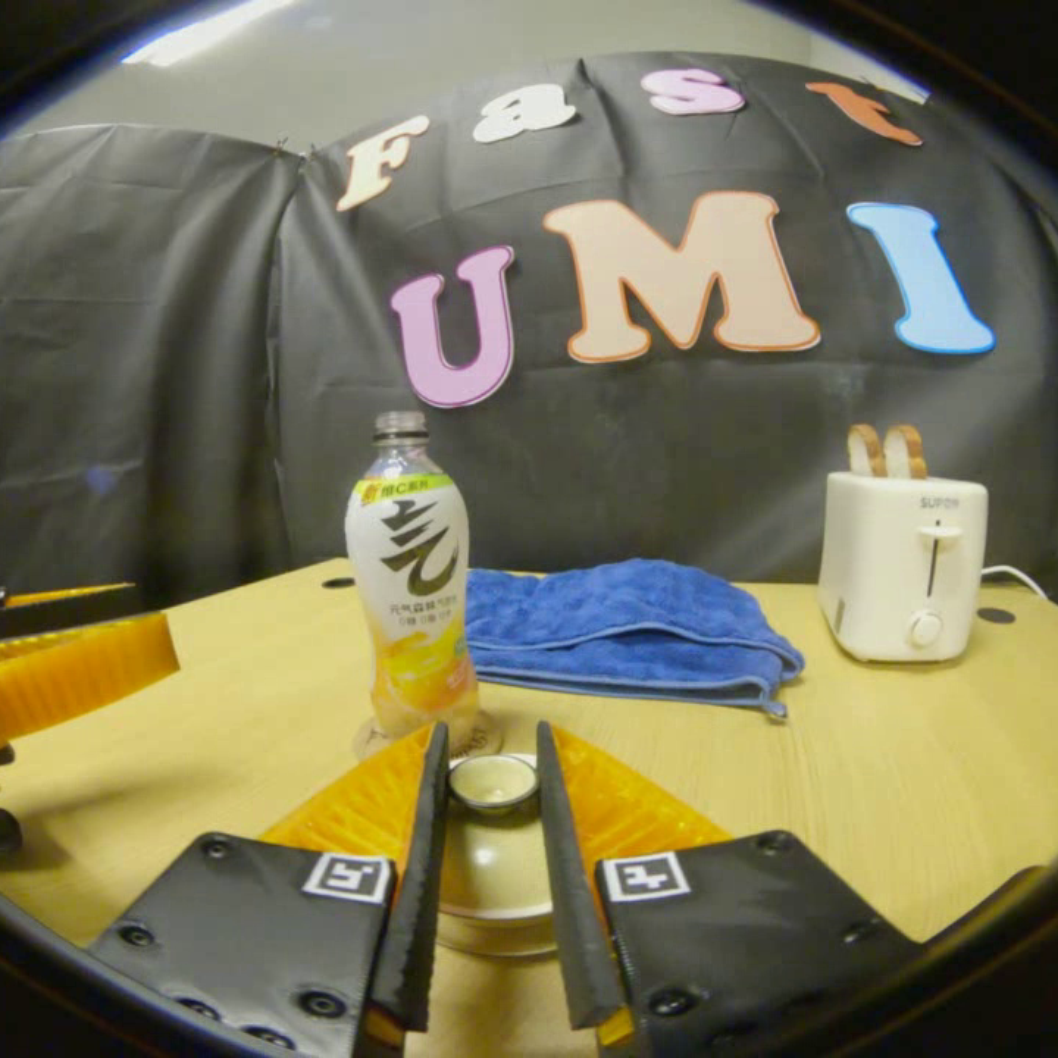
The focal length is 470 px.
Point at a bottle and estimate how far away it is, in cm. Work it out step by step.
Pixel: (404, 519)
Edge pixels: (358, 585), (466, 579)
Size in pixels = √((466 - 358)² + (585 - 579)²) = 108 px
Real size ≈ 5.2 cm
Depth = focal length · real size / size in pixels = 470 · 5.2 / 108 = 22.6 cm
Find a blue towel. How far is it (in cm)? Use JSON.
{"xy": [626, 629], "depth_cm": 35.1}
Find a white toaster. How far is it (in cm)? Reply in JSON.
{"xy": [907, 523], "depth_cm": 25.6}
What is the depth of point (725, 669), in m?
0.30
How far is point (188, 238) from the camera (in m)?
0.73
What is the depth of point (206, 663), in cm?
40.0
